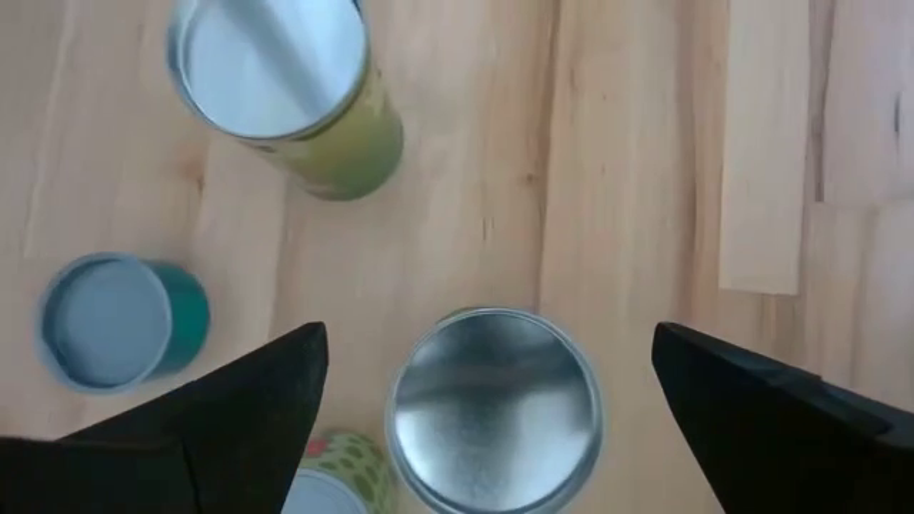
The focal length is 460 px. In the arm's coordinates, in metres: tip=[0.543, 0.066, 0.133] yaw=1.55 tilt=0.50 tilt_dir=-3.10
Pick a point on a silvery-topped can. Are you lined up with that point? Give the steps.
Silvery-topped can: at (493, 407)
Where the gripper would land: (493, 335)
Error right in the image: about -0.001 m
Error up in the image: about -0.022 m
Image right, in the arm's axes = (cos(yaw), sin(yaw)) = (cos(1.55), sin(1.55)) = (0.021, 1.000)
Image up, in the arm's axes = (-sin(yaw), cos(yaw)) = (-1.000, 0.021)
Move = error right * image right + error up * image up = -0.001 * (0.021, 1.000) + (-0.022) * (-1.000, 0.021) = (0.022, -0.001) m
Goal = tip + move = (0.543, 0.066) + (0.022, -0.001) = (0.565, 0.065) m
Length of the move = sqrt(0.022^2 + (-0.001)^2) = 0.022 m
Lined up (within 0.02 m)? 0.022 >= 0.02, so no
